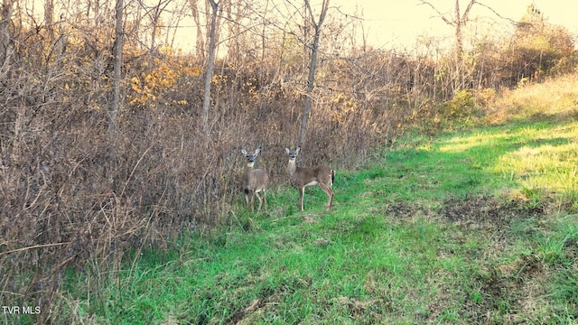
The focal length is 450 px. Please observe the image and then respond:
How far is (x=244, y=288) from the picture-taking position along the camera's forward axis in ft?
13.6

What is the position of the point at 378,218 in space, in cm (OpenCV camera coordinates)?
(122, 75, 607)

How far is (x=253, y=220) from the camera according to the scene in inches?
259

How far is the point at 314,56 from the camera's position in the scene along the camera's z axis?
9562mm

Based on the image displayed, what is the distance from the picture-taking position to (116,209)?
162 inches

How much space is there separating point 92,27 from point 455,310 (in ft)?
22.8

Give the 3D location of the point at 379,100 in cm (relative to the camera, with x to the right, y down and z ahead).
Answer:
(357, -243, 1762)

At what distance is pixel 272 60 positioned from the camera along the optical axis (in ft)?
47.5

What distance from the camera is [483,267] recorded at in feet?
13.7

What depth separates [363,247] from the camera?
5008 mm

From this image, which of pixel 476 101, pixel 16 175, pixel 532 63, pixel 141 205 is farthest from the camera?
pixel 532 63

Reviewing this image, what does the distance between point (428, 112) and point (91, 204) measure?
17199 mm

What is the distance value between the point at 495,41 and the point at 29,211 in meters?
25.9

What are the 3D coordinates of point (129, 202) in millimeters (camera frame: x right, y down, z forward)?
(-1523, 384, 4281)

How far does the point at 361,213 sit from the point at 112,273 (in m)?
3.59

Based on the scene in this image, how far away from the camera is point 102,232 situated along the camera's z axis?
3.86 metres

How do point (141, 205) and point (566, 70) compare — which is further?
point (566, 70)

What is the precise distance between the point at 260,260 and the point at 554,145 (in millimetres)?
7500

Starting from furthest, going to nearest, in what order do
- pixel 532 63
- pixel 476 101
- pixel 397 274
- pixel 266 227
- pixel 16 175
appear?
pixel 532 63
pixel 476 101
pixel 266 227
pixel 397 274
pixel 16 175

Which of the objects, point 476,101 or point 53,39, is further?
point 476,101

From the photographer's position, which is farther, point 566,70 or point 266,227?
point 566,70

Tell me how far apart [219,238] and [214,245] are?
0.56 ft

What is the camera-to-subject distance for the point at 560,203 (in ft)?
17.0
